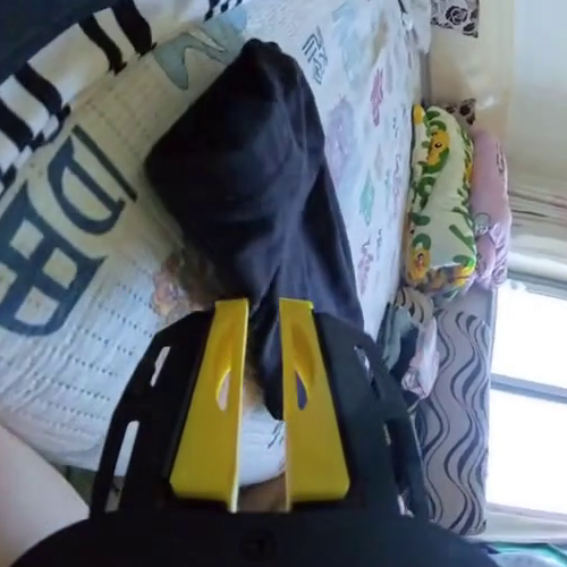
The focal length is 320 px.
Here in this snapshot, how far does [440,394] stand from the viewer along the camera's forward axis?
120.8 centimetres

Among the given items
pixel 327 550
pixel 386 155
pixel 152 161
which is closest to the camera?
pixel 327 550

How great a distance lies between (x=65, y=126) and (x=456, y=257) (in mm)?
1383

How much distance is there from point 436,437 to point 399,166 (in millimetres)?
1034

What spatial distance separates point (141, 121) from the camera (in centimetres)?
13.5

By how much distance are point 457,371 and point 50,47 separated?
1.519 meters

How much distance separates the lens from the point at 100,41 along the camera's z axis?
8.8 centimetres

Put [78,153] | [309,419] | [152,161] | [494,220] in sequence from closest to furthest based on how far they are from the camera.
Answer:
1. [309,419]
2. [78,153]
3. [152,161]
4. [494,220]

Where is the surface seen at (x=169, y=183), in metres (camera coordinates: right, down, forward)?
(-0.055, -0.049, 0.145)

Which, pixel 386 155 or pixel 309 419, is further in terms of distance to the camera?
pixel 386 155

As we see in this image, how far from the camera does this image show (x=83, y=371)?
0.415ft

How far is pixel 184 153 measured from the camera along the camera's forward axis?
0.467ft

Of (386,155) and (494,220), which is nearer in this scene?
(386,155)

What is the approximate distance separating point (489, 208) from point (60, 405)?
163.0 cm

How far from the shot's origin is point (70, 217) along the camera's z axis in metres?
0.108

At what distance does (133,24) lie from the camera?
0.098 meters

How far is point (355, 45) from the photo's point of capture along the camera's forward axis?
1.378 ft

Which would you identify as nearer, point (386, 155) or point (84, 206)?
point (84, 206)

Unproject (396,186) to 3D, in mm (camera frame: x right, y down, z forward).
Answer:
(347, -297, 921)

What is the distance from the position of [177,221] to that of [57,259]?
7.2 centimetres

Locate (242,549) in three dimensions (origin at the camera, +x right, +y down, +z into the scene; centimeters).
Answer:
(-0.7, 4.6, 4.3)

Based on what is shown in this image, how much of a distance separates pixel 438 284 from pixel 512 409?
88.9cm

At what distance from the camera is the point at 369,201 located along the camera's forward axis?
23.03 inches
